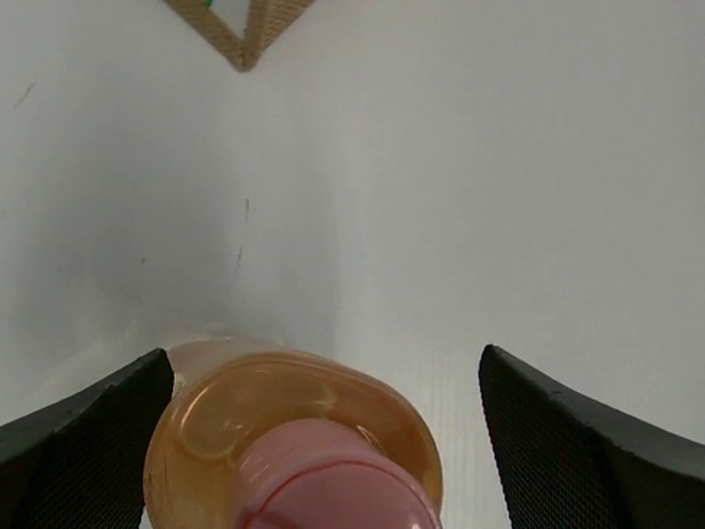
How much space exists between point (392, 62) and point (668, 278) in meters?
0.20

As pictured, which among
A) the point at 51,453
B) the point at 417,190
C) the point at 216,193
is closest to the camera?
the point at 51,453

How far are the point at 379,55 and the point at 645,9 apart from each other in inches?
6.87

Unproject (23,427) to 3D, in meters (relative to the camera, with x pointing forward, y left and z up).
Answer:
(0.092, 0.056, -0.028)

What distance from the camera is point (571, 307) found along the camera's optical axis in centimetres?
31.8

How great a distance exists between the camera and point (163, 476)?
12.0cm

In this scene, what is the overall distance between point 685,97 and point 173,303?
1.065ft

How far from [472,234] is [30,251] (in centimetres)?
22.1

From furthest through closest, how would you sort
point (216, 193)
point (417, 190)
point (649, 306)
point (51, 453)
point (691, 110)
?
point (691, 110) → point (649, 306) → point (417, 190) → point (216, 193) → point (51, 453)

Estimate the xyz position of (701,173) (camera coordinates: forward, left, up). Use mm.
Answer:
(350, -211, 55)

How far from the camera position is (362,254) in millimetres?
293

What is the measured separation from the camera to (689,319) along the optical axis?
0.34 m

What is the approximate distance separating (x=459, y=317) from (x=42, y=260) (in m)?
0.21

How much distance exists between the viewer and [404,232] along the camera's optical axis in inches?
11.81

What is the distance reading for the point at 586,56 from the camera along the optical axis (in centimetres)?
34.0

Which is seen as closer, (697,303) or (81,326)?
(81,326)

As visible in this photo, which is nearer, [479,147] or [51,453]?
[51,453]

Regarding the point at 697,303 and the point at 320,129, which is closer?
the point at 320,129

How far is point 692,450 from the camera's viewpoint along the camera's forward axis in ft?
0.27

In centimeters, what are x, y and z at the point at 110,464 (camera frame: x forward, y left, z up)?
(10.5, 4.7, -3.9)

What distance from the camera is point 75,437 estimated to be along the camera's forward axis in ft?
0.30

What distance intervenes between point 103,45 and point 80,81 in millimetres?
22

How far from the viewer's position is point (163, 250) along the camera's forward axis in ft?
0.89
